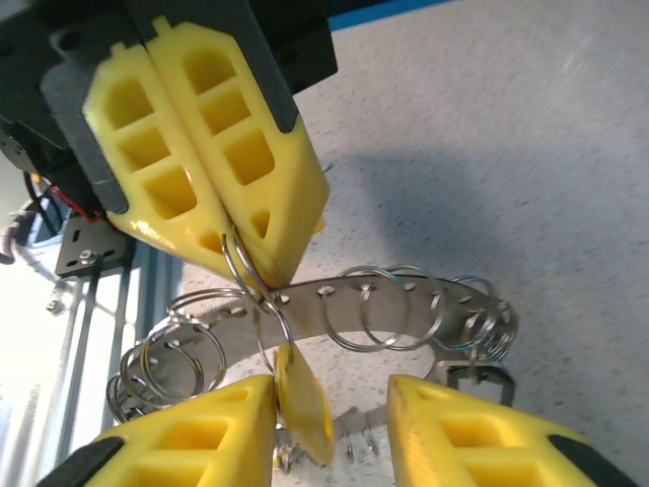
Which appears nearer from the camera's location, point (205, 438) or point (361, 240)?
point (205, 438)

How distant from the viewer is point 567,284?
281 millimetres

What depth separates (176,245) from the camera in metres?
0.093

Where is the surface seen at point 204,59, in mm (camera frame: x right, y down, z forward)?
(-29, -45, 95)

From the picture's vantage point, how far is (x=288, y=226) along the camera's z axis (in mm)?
94

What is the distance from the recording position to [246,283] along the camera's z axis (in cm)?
9.6

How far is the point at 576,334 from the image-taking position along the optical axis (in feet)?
0.849

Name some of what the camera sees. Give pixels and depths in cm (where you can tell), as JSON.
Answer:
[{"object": "yellow key", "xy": [304, 406], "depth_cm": 9.9}, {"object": "keyring", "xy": [406, 296]}]

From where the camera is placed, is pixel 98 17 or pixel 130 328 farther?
pixel 130 328

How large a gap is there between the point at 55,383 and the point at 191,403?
0.293m

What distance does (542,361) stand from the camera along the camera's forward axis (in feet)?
0.827

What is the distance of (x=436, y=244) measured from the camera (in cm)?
32.1

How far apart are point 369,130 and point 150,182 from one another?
0.358 m

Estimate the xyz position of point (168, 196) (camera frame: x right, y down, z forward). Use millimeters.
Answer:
(-39, -13, 97)

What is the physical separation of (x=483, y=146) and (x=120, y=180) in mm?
359

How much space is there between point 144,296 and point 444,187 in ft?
0.914

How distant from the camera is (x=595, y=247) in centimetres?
29.5

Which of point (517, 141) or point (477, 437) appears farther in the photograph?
point (517, 141)
